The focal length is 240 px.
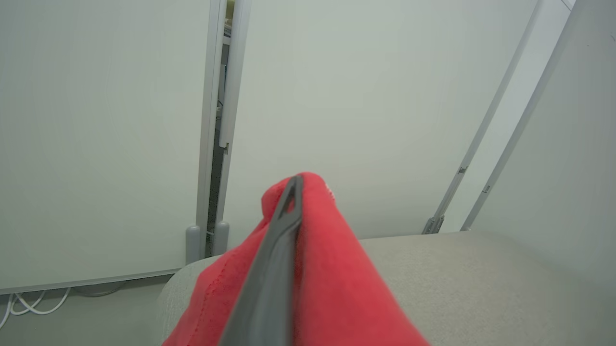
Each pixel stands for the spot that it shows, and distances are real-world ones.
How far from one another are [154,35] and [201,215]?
1.485 feet

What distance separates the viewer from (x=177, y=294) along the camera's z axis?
38.2 cm

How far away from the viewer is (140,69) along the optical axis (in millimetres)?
469

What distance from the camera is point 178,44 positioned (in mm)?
477

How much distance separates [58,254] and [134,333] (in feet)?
0.914

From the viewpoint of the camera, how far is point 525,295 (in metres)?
0.521

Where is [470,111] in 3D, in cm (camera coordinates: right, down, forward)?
(64.9, -23.6, 91.1)

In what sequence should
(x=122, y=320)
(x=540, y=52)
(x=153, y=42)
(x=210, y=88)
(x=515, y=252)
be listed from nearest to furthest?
(x=153, y=42) < (x=210, y=88) < (x=122, y=320) < (x=515, y=252) < (x=540, y=52)

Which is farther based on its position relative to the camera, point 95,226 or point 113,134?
point 95,226

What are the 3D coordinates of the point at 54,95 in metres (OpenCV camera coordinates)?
(-0.486, -0.145, 0.428)

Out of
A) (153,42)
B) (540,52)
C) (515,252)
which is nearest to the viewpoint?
(153,42)

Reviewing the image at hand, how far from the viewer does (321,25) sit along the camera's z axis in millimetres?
566

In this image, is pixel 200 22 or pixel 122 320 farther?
pixel 122 320

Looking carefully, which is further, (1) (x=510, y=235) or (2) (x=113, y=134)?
(1) (x=510, y=235)

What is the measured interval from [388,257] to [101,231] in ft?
2.337

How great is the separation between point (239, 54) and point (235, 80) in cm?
5.7

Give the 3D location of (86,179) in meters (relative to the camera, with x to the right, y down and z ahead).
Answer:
(-0.494, 0.021, 0.512)

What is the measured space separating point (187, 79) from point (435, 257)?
0.728 metres

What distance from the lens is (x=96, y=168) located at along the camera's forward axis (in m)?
0.511

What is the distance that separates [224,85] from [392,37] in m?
0.478

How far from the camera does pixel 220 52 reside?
518 millimetres

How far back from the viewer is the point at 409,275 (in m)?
0.504

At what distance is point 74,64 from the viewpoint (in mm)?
421
